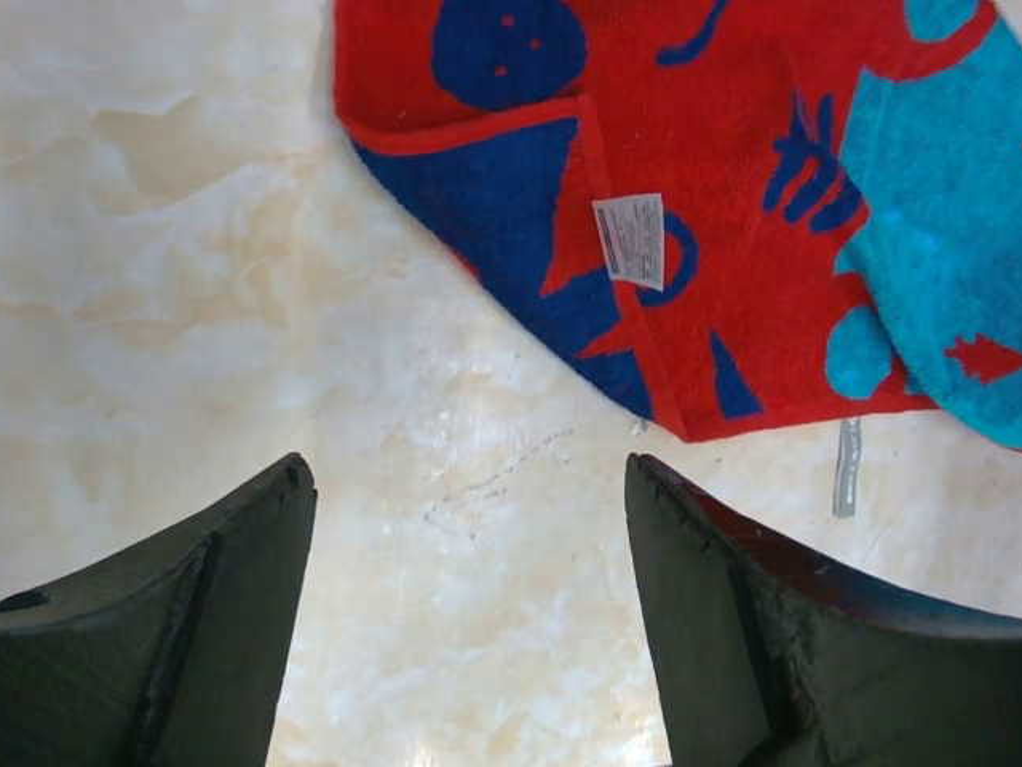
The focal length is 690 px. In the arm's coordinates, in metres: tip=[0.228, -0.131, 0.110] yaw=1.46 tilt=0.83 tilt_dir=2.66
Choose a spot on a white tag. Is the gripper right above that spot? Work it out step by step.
White tag: pixel (628, 216)
Spot straight below the gripper: (362, 409)
Error right in the picture ≈ 0.102 m
Error up in the picture ≈ 0.070 m
Picture right, in the arm's axes = (cos(yaw), sin(yaw)) = (cos(1.46), sin(1.46)) = (0.111, 0.994)
Picture up, in the arm's axes = (-sin(yaw), cos(yaw)) = (-0.994, 0.111)
Move = error right · picture right + error up · picture up = 0.102 · (0.111, 0.994) + 0.070 · (-0.994, 0.111) = (-0.058, 0.109) m
Goal = tip + move = (0.228, -0.131) + (-0.058, 0.109) = (0.170, -0.022) m
Length of the move = √((-0.058)² + 0.109²) = 0.123 m
Lined up (within 0.02 m)? 0.123 ≥ 0.02, so no
